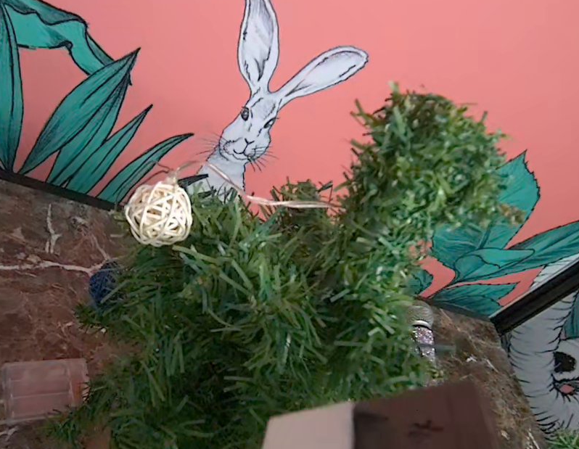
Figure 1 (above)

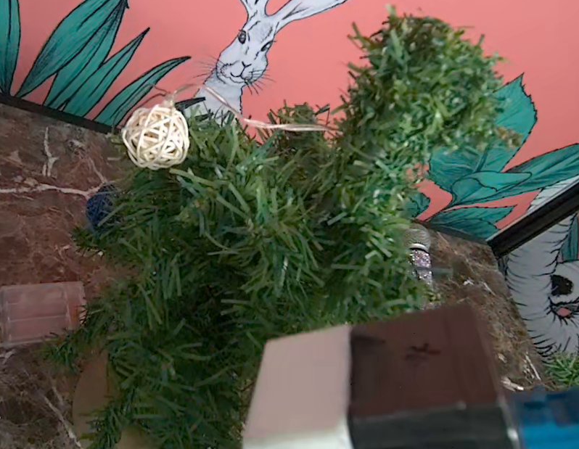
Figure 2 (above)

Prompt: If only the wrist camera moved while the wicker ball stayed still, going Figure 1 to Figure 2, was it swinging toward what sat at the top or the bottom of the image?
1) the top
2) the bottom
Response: 2

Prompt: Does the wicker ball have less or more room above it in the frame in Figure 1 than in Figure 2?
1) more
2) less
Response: 1

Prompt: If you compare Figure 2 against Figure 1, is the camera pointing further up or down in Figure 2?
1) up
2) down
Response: 2

